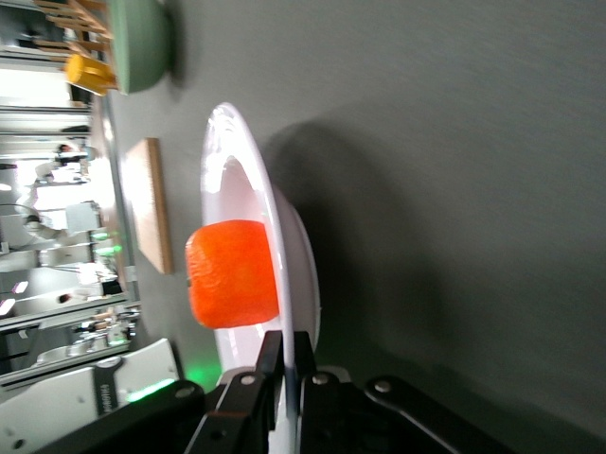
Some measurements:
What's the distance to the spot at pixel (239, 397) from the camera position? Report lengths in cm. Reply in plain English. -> Its depth is about 11.0 cm.
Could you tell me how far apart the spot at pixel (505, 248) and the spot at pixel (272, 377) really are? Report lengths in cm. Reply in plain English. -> My estimate is 8.9 cm.
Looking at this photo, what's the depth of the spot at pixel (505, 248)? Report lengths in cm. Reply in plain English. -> Estimated at 11.8 cm.
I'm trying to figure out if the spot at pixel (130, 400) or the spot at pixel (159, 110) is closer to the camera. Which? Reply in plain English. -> The spot at pixel (159, 110), it seems.
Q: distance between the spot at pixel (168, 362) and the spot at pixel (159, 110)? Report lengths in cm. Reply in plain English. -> 47.5 cm or so.
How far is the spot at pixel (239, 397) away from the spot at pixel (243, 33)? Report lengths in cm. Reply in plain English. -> Around 25.1 cm.
